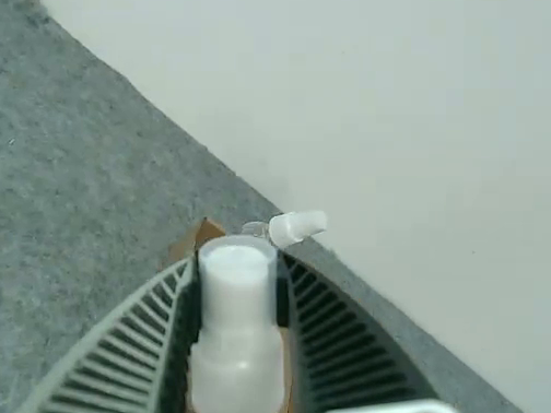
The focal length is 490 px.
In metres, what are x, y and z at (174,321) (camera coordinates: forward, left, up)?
(0.105, 0.022, -0.025)

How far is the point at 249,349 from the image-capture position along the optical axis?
0.129 metres

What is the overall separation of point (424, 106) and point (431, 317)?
0.327m

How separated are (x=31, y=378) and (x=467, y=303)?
0.574 metres

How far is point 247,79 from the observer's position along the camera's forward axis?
570mm

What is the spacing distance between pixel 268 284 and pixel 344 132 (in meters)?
0.483

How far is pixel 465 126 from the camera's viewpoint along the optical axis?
0.549 meters

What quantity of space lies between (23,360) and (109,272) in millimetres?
85

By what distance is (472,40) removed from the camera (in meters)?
0.497

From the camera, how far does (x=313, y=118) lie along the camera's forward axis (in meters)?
0.586

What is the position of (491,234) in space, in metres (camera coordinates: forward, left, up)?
(0.615, -0.267, -0.035)

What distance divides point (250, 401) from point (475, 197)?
525 millimetres

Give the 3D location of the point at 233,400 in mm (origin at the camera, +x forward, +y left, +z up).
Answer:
(132, 11, -52)

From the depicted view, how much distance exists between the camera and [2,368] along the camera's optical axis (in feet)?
0.917

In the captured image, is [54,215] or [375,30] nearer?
[54,215]

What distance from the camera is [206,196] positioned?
19.43 inches

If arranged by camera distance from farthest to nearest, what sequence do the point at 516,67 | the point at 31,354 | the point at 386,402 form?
the point at 516,67
the point at 31,354
the point at 386,402

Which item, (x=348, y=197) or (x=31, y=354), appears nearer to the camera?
(x=31, y=354)

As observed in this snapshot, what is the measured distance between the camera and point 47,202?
0.357 m

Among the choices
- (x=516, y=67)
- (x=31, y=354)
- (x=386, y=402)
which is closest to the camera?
(x=386, y=402)

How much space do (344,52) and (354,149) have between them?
11.6 centimetres

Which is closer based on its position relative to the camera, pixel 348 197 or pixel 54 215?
pixel 54 215

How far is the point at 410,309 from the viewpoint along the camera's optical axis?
71.9 centimetres
